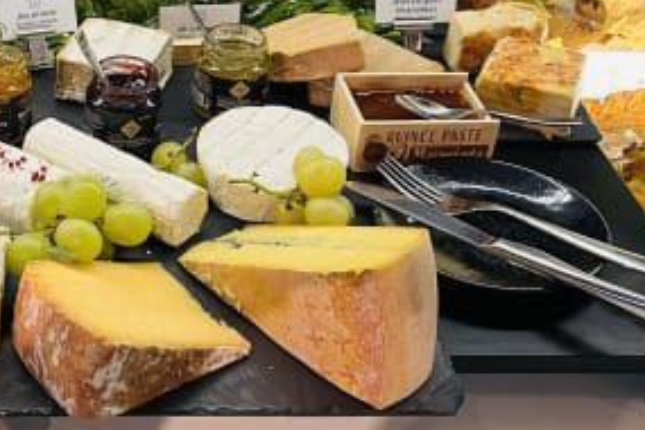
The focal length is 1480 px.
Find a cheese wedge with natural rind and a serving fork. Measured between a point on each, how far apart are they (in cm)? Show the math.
Cheese wedge with natural rind: pixel (333, 299), depth ≈ 80.0 cm
Serving fork: pixel (526, 218), depth ≈ 89.7 cm
Gap across the image ≈ 13.8 cm
Depth gap = 89.7 − 80.0 = 9.7 cm
Total distance = √(gap across the image² + depth gap²) = √(13.8² + 9.7²) = 16.9 cm
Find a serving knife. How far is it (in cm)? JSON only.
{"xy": [528, 256], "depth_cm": 85.4}
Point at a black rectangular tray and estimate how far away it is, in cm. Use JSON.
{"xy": [5, 370], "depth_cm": 82.2}
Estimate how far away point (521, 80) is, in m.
1.038
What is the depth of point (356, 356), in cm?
79.7
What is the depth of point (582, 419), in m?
0.866
